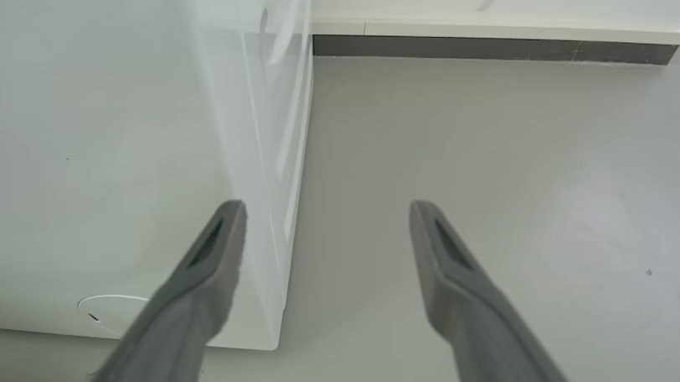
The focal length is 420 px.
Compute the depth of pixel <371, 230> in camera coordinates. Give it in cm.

55 centimeters.

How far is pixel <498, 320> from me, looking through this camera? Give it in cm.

8 centimeters.

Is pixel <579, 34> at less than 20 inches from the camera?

No.

